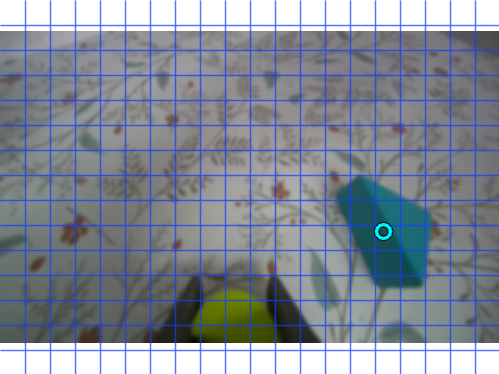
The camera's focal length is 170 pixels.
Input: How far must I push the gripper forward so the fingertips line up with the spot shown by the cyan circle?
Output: Approximately 0.9 centimeters.
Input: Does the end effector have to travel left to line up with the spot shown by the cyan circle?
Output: No.
